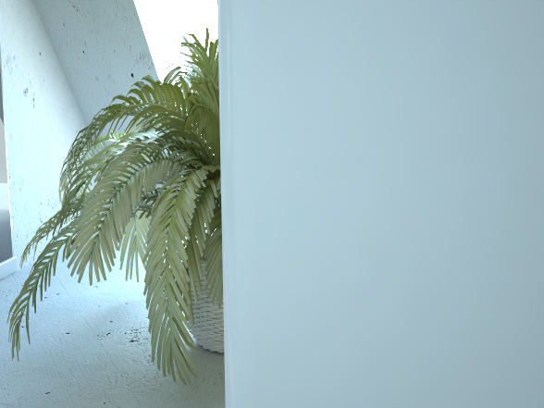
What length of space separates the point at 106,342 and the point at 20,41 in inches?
51.6

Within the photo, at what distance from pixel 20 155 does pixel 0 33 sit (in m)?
0.47

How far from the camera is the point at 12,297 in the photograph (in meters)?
2.79

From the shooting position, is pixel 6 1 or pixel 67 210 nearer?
pixel 67 210

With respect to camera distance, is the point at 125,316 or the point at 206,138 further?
the point at 125,316

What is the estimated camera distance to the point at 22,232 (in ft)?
10.3

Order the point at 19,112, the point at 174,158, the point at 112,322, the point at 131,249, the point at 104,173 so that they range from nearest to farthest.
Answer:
the point at 104,173, the point at 174,158, the point at 112,322, the point at 131,249, the point at 19,112

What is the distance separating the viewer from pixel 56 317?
8.50ft

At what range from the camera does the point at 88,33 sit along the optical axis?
10.5ft

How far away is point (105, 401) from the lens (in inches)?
78.8

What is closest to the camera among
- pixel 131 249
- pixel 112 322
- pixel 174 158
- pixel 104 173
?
pixel 104 173

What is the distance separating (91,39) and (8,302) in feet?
3.66

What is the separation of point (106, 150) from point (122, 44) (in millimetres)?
1191

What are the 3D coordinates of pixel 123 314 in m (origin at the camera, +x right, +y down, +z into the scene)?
(-0.48, 0.35, 2.62)

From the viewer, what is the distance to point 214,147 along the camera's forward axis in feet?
7.20

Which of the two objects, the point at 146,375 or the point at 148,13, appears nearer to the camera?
the point at 146,375

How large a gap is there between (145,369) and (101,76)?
1566 millimetres

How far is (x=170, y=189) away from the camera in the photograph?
198 cm

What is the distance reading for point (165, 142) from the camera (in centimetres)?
214

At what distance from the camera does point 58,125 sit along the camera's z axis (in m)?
3.37

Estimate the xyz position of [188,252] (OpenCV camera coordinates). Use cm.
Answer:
(-20, 11, 194)

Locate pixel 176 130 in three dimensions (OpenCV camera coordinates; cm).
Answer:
(-26, -19, 217)

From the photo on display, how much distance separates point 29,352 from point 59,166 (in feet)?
4.09
